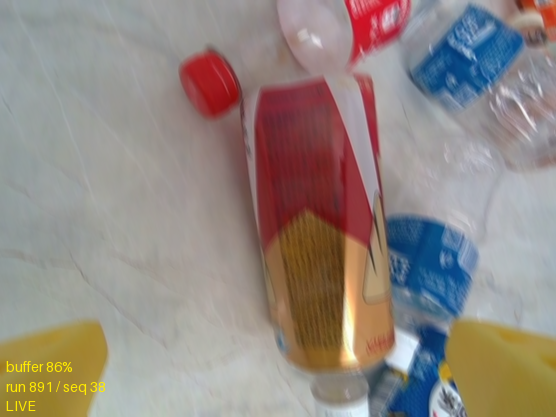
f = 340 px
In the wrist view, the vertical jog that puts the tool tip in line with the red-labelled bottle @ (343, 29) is 7.9 cm up.
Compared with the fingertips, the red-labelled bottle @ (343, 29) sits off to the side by 3.5 cm right.
